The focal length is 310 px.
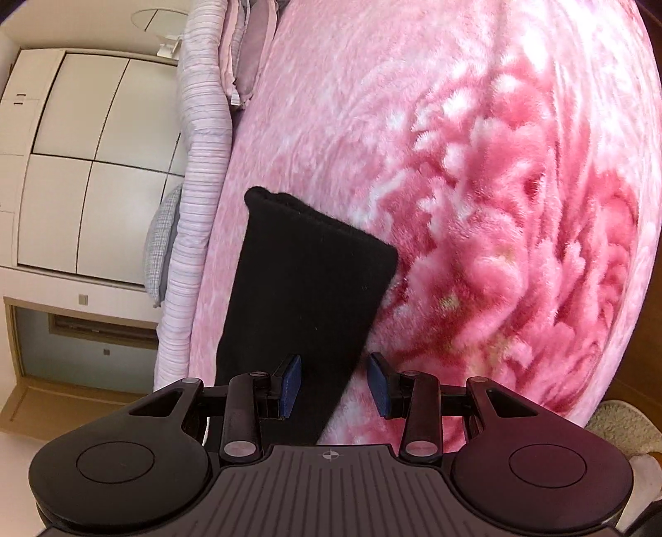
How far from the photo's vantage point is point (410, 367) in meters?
0.141

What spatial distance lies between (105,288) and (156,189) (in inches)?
34.52

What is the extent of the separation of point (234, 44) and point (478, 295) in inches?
39.31

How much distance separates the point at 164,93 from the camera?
1744 millimetres

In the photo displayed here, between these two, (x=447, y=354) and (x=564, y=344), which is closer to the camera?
(x=564, y=344)

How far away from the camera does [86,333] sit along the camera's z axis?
2.950m

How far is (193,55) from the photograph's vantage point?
0.632 meters

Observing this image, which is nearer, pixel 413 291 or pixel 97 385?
pixel 413 291

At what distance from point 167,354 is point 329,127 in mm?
947

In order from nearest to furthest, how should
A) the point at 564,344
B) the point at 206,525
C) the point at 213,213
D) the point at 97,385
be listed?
the point at 206,525 < the point at 564,344 < the point at 213,213 < the point at 97,385

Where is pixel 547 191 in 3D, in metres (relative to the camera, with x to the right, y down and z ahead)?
(0.086, -0.038, 0.097)

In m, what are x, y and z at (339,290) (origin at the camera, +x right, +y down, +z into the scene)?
(0.005, 0.002, 0.168)

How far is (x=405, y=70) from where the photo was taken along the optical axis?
0.529ft

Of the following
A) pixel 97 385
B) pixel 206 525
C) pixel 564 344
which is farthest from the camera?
pixel 97 385

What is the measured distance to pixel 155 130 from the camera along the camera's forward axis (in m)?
1.812

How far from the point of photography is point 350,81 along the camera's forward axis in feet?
0.756

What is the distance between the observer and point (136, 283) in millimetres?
2098

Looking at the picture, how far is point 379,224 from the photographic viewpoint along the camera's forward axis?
0.553ft

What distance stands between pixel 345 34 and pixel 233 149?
0.623 m

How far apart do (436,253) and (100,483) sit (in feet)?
0.476

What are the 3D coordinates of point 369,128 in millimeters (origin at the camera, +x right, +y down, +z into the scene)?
(26, -107, 189)

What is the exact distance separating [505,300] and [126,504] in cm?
13.4

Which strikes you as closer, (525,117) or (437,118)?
(525,117)
